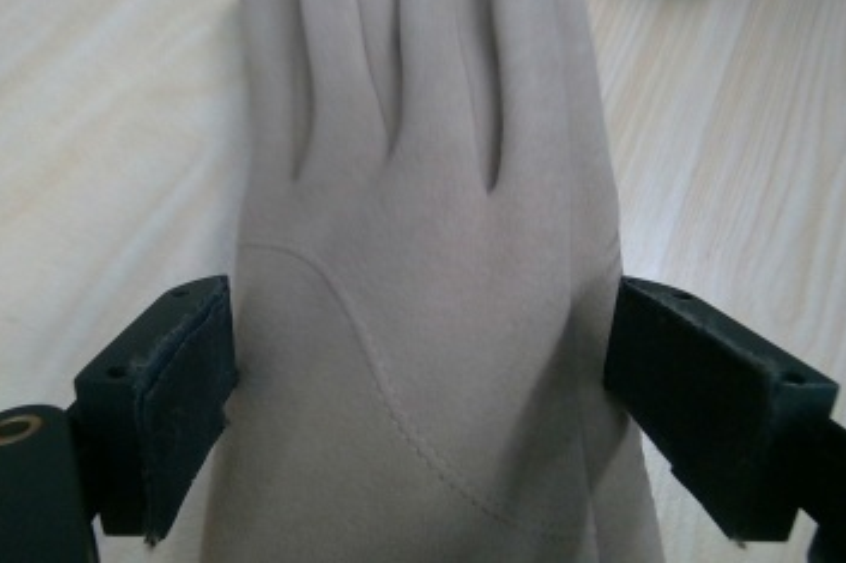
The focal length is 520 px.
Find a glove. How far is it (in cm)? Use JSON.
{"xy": [430, 442], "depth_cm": 9.8}
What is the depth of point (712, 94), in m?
0.168
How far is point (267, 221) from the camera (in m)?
0.122
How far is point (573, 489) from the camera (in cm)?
9.7
